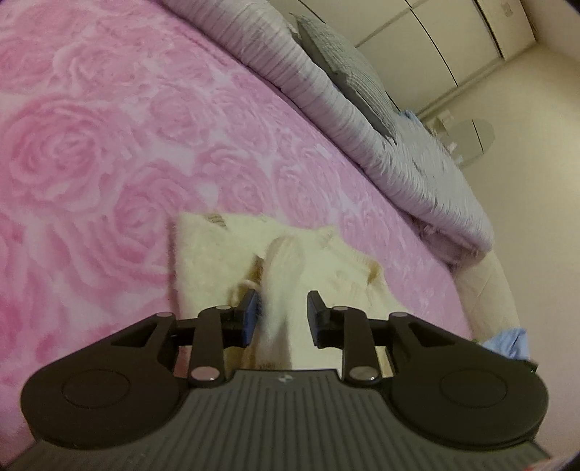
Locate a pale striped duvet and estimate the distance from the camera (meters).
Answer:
(363, 120), 0.671 meters

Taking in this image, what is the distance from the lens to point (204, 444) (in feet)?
0.126

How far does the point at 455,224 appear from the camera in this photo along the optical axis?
915mm

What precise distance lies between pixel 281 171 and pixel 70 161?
11.68 inches

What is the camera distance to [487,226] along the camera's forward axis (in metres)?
1.001

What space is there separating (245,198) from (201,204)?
69mm

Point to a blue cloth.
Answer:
[508, 341]

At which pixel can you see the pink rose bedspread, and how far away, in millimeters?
(109, 152), 186 millimeters

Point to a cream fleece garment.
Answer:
(319, 275)

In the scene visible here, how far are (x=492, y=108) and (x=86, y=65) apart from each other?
2432 mm

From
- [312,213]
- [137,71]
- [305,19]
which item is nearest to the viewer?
[137,71]

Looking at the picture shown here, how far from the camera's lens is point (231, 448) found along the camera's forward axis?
3.8 centimetres

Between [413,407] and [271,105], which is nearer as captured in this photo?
[413,407]

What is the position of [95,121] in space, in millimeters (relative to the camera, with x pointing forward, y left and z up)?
(185, 169, 101)

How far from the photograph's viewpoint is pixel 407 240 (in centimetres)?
80.7

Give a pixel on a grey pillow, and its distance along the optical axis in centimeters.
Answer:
[341, 62], 62.2 centimeters

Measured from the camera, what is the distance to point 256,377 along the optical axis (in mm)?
60

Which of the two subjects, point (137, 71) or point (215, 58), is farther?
point (215, 58)

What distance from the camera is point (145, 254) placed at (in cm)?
17.2

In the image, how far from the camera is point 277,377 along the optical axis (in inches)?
2.39

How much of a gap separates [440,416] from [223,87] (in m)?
0.477

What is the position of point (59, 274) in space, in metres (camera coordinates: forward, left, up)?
(0.117, 0.130, -0.024)
